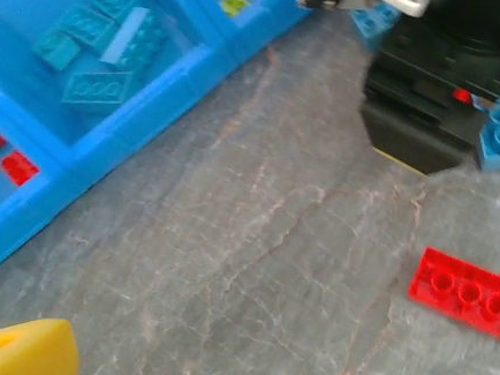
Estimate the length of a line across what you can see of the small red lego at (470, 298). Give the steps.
Actual size ≈ 3.3 cm
Edges: (462, 321), (483, 268)
Apparent size = √((483 - 462)² + (321 - 268)²) = 57 px
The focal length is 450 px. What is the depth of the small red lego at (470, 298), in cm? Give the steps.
Distance from the camera = focal length · actual size / apparent size = 450 · 3.3 / 57 = 26.1 cm
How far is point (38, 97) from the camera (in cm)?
35.8
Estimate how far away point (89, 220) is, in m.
0.376
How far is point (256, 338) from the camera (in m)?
0.302
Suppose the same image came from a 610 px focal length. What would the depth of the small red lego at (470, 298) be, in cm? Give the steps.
Distance from the camera = focal length · actual size / apparent size = 610 · 3.3 / 57 = 35.3 cm
